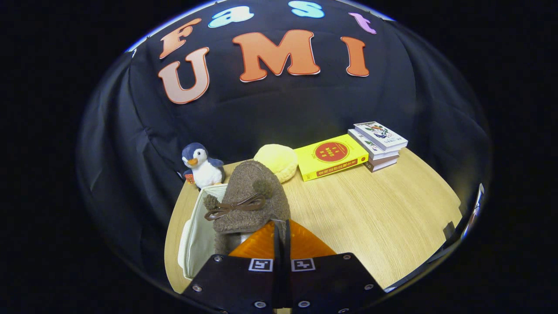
> How far back from the lens is the spot at (367,178)? A rough figure will do. Write numbers in words.
Four hundred sixty-five millimetres.
> whether the round wooden table at pixel (371,213) is farther from the viewer than the yellow book at pixel (331,156)
True or false?
False.
> Estimate how far from the lens the open pale storage box at pixel (198,231) is. A rough figure will do. Write numbers in words.
Two hundred eighteen millimetres.
> Is it the spot at (245,158) or the spot at (212,163) that's farther from the camera?
The spot at (245,158).
> How far is the stuffed penguin at pixel (200,165) from where the picture was taken? A rough figure will do. Write numbers in words.
Four hundred seventy-two millimetres.
